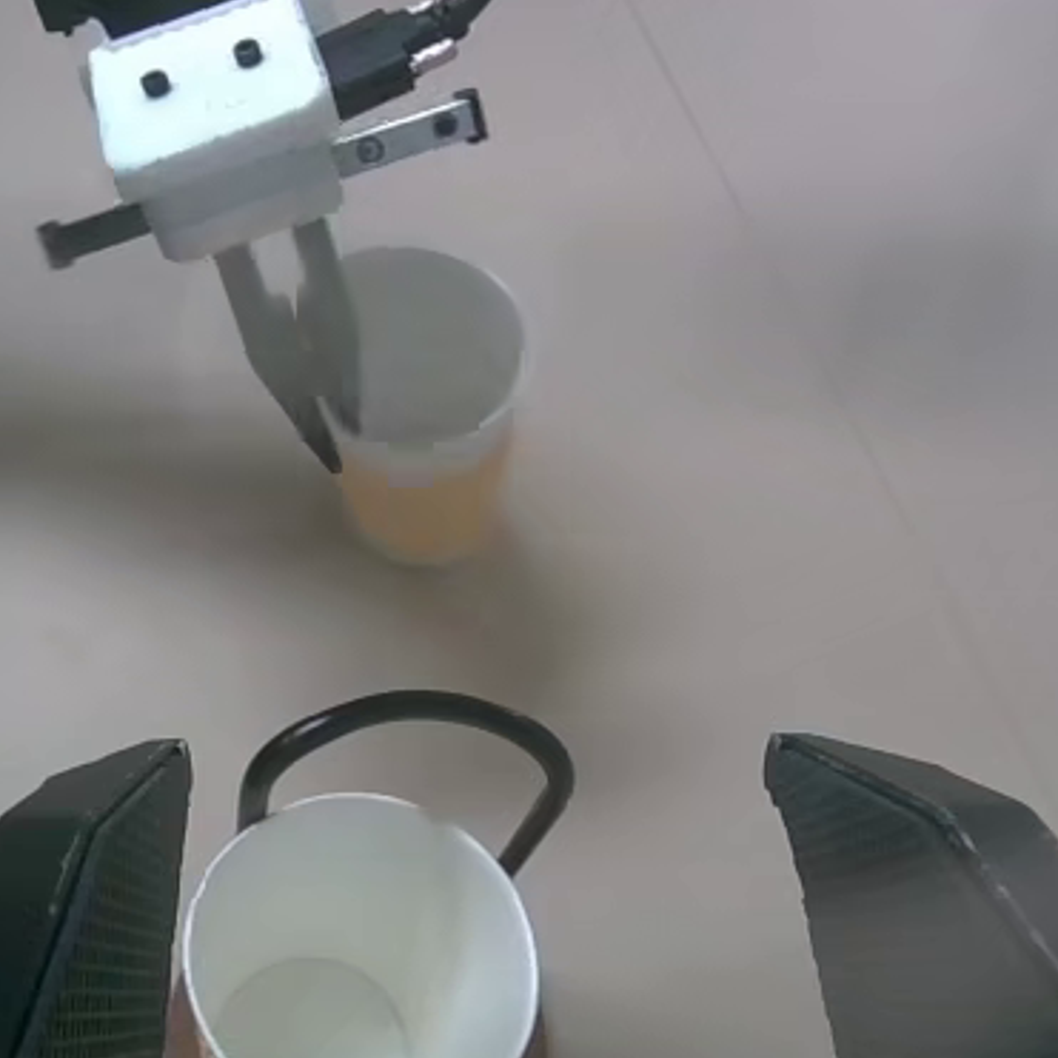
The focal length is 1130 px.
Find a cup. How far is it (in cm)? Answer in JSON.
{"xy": [440, 340], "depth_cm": 35.0}
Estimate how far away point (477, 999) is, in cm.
25.8
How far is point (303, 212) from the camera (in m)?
0.217
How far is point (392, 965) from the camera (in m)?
0.307
